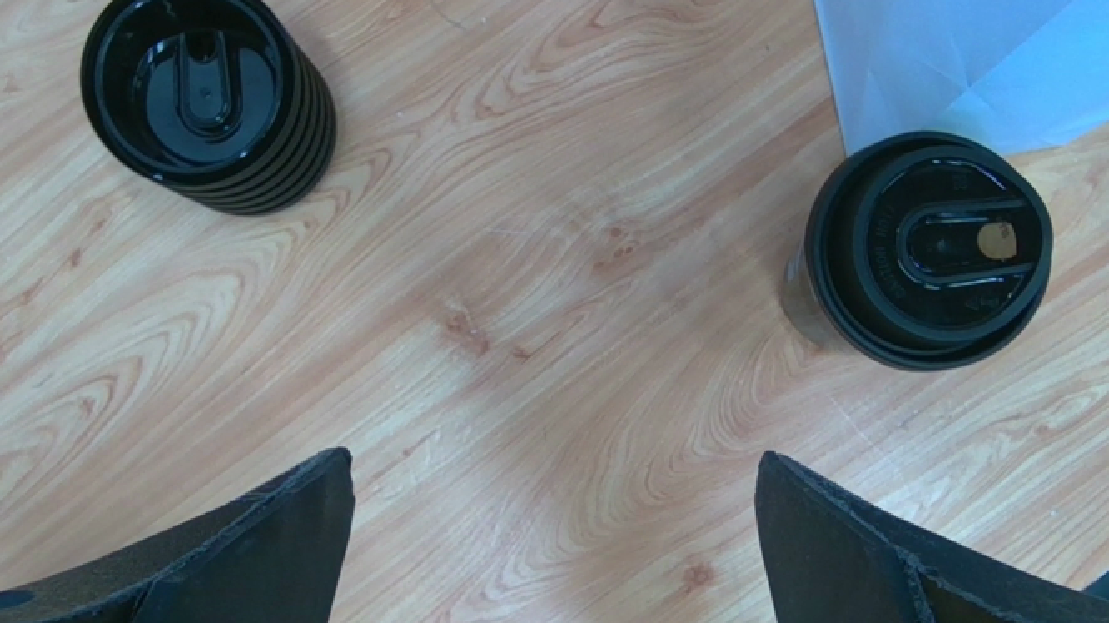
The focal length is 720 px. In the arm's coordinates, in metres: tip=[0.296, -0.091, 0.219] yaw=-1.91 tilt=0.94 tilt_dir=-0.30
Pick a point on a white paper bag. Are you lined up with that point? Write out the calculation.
White paper bag: at (1006, 59)
Going straight down, the gripper lands at: (579, 446)
Gap right in the picture ~ 0.147 m
Gap up in the picture ~ 0.136 m
Picture right, in the arm's axes = (cos(yaw), sin(yaw)) = (cos(-1.91), sin(-1.91)) = (-0.333, -0.943)
Picture up, in the arm's axes = (-sin(yaw), cos(yaw)) = (0.943, -0.333)
Move = gap right * picture right + gap up * picture up = 0.147 * (-0.333, -0.943) + 0.136 * (0.943, -0.333) = (0.079, -0.184) m
New position = tip + move = (0.296, -0.091) + (0.079, -0.184) = (0.375, -0.275) m
Length of the move = sqrt(0.079**2 + (-0.184)**2) = 0.200 m
Lined up (within 0.02 m)? 0.200 >= 0.02, so no
